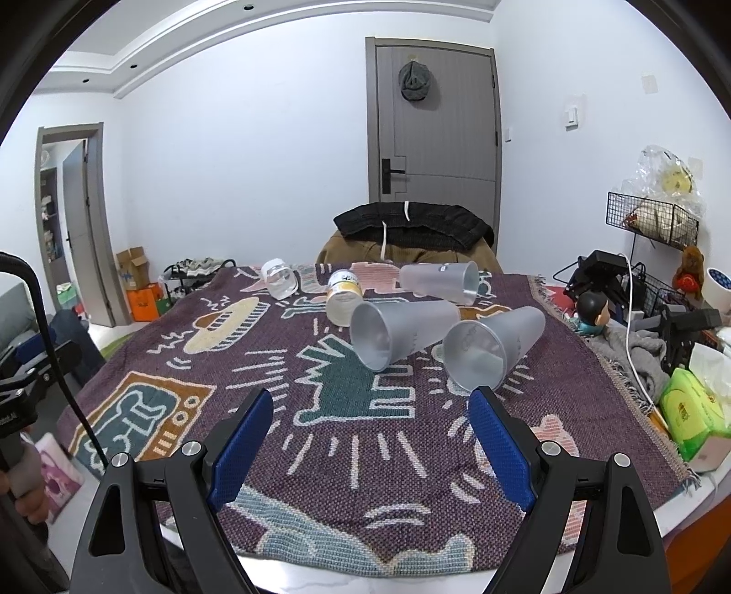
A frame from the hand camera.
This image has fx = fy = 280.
If I'm looking through this camera, how far away is the point at (437, 195) (m)?
1.71

How far apart, point to point, are the point at (414, 492) and the point at (507, 205) (m)?
1.83

Estimate depth: the point at (386, 269). [m]
0.64

For this image, determine the depth of the point at (225, 184). [m]
1.73

what is distance of the point at (414, 492) to the camera
[m]
0.20

Distance from camera to the point at (507, 205) minus distance to the point at (513, 140): what is it (m)?
0.26

